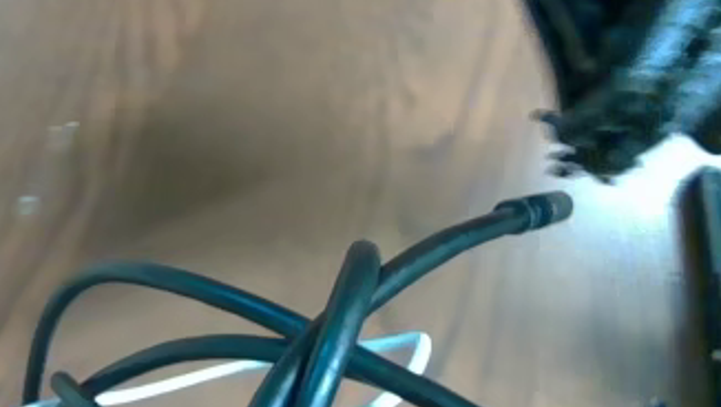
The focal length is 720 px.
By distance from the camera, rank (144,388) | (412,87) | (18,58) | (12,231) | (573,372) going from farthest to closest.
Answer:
(412,87) > (18,58) > (573,372) > (12,231) > (144,388)

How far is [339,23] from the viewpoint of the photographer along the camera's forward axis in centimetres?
60.4

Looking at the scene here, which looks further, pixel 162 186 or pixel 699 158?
pixel 699 158

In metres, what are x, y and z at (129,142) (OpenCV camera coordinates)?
(-0.155, -0.041, 0.470)

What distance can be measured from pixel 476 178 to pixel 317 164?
11.5cm

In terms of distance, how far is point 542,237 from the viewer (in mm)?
506

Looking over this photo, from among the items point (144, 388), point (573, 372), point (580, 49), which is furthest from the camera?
point (573, 372)

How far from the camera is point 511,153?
1.813ft

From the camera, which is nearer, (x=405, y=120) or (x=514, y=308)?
(x=514, y=308)

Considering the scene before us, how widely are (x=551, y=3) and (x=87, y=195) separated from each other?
340 millimetres

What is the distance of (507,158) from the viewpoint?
1.797ft

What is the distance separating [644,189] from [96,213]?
39.3cm

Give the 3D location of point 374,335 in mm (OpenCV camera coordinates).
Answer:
(7, 78, 425)

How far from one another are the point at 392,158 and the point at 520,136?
4.34 inches

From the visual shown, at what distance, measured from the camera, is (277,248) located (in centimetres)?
44.5

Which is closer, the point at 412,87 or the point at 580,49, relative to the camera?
the point at 580,49

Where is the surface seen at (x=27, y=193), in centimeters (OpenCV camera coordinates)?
(-20.6, -0.7, 42.4)

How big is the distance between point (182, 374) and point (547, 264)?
9.91 inches

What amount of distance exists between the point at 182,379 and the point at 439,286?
6.76 inches

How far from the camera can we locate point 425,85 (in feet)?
1.90

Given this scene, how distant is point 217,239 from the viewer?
43.7 centimetres

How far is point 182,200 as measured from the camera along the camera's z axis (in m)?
0.45

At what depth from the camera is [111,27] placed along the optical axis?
537mm
